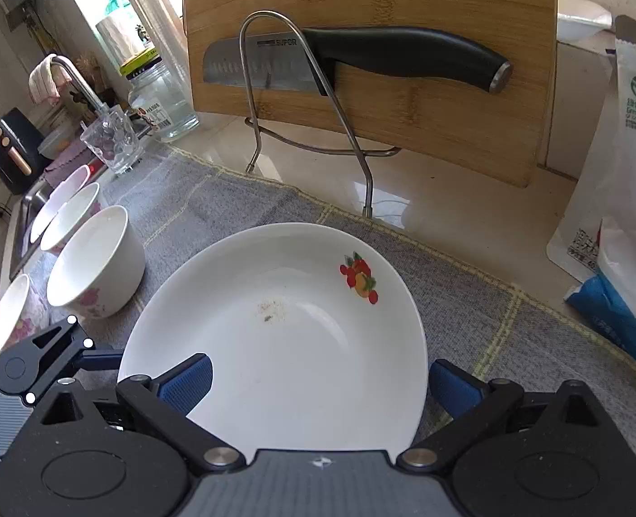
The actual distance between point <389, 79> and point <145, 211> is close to 11.9 in.
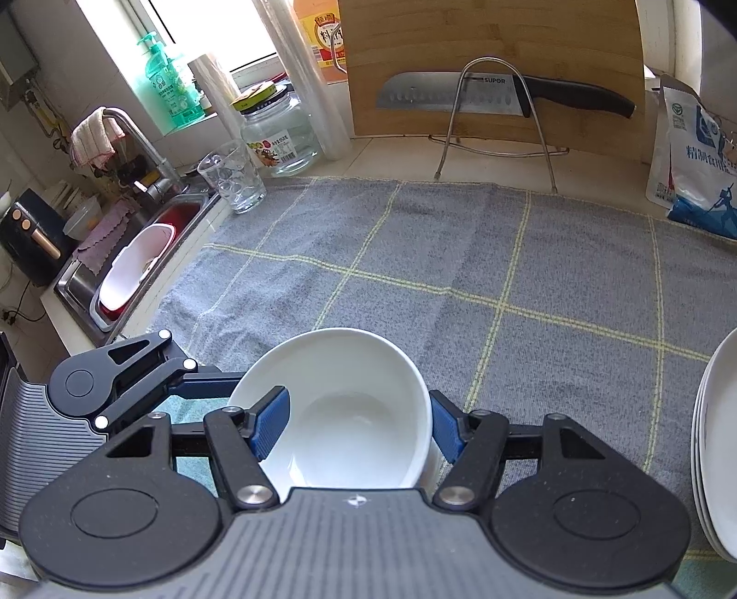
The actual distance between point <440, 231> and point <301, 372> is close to 9.2 in.
